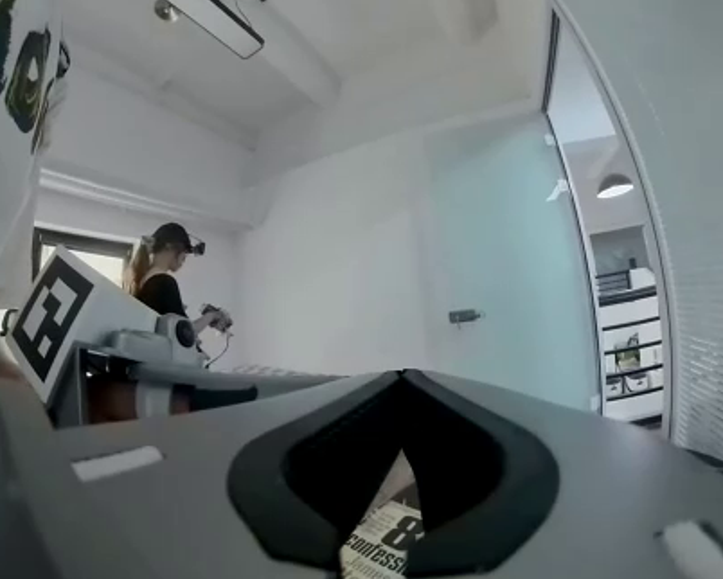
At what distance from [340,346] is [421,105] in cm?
202.8

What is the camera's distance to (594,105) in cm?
112.3

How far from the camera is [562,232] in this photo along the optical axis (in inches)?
53.21

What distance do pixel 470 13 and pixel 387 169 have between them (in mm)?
1581

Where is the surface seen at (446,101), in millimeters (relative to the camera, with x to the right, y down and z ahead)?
(635, -1460, 1717)

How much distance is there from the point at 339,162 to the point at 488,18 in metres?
1.90

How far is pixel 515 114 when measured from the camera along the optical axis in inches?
56.51

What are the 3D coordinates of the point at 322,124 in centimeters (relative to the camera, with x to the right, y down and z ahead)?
(-41.8, -155.1, 231.1)

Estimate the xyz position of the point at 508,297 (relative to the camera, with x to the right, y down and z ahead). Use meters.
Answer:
(0.890, 0.074, 1.520)

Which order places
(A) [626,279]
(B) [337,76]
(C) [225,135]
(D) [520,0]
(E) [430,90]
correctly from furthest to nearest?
(A) [626,279]
(C) [225,135]
(B) [337,76]
(E) [430,90]
(D) [520,0]

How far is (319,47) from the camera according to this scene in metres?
1.86

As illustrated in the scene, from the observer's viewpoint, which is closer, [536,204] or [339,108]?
[536,204]

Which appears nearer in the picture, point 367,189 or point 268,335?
point 367,189

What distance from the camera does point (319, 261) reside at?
2235 millimetres

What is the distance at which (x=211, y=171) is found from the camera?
244.0 centimetres

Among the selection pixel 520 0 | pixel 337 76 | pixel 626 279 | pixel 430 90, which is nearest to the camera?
pixel 520 0

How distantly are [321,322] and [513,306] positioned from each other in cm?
143.6

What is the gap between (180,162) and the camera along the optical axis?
85.27 inches

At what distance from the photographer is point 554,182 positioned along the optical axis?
135.1 cm

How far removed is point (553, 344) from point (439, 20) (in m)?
2.65

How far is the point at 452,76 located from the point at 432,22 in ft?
1.95

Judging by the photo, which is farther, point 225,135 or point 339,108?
point 225,135

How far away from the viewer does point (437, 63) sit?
1.75m
